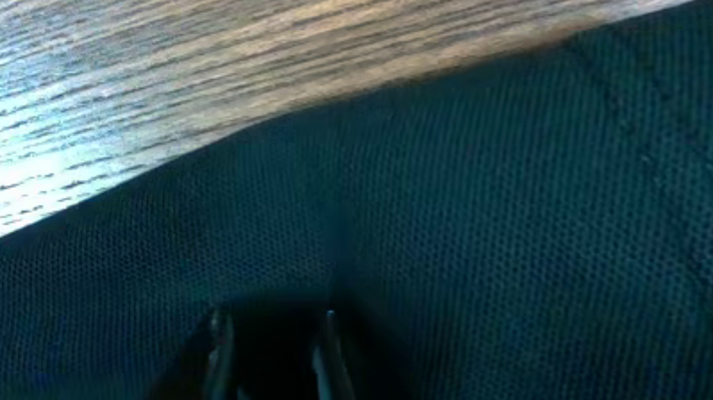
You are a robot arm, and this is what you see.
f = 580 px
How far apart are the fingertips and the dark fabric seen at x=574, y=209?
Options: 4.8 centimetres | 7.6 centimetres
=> 4.8 centimetres
